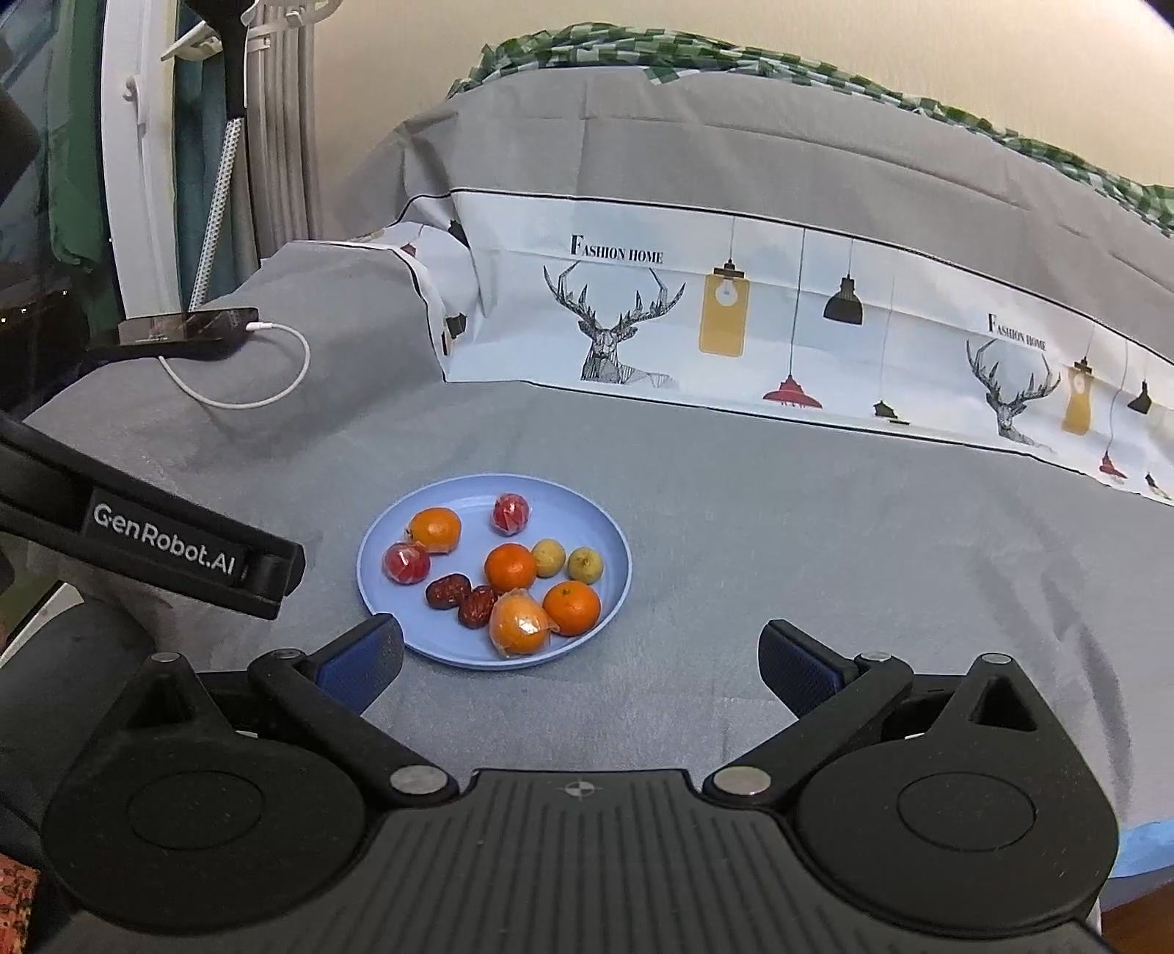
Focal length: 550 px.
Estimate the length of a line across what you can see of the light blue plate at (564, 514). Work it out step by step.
Physical size ≈ 19.7 cm
Edge pixels: (356, 572), (631, 572)
Size in the image = 631 - 356 = 275 px
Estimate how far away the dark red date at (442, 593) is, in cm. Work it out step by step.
Physical size ≈ 3.3 cm
Edge pixels: (426, 599), (471, 584)
Size in the image = √((471 - 426)² + (599 - 584)²) = 47 px
Depth = focal length × physical size / size in the image = 550 × 3.3 / 47 = 38.6 cm
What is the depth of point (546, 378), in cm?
68.3
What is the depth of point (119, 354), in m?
0.32
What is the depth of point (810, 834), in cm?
4.6
